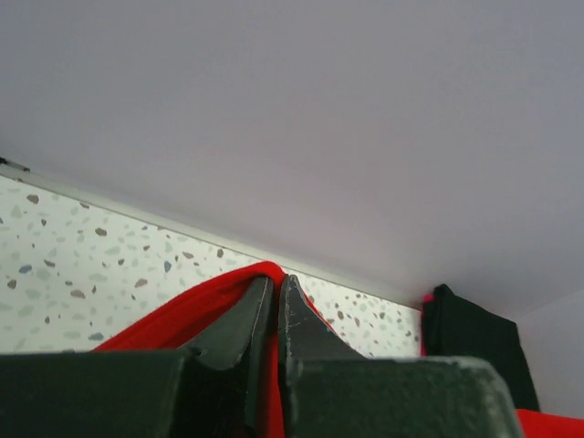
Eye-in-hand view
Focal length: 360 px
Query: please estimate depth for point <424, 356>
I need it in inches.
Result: about 29.3 inches
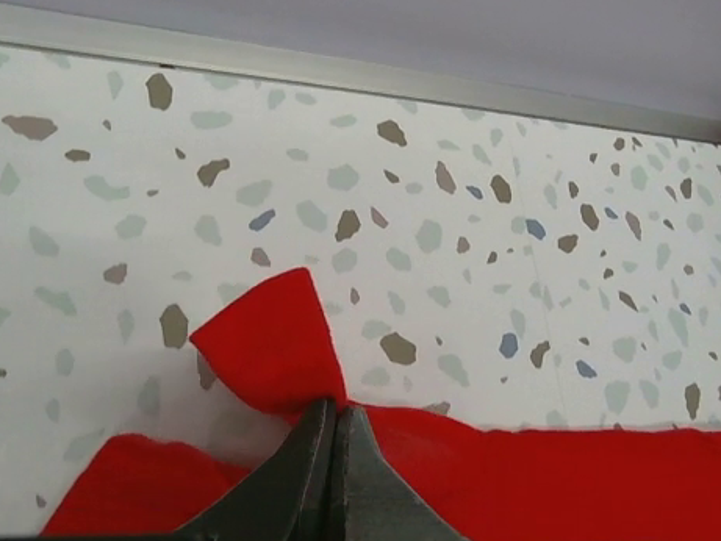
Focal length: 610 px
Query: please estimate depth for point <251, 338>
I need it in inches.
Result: about 6.9 inches
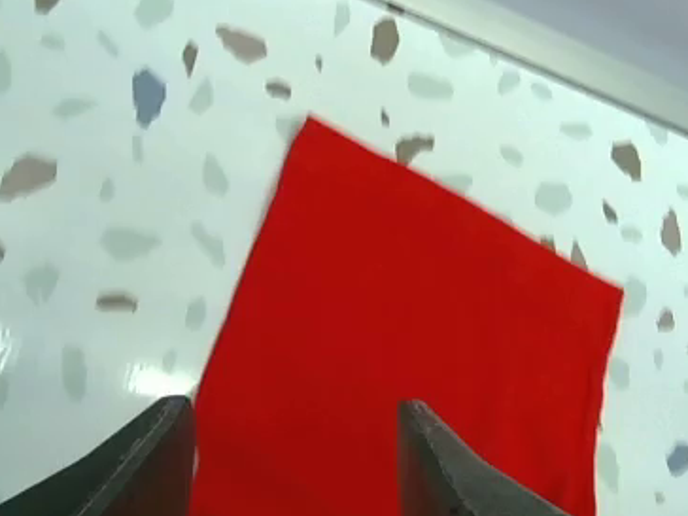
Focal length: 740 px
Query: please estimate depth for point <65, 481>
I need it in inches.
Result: about 3.8 inches
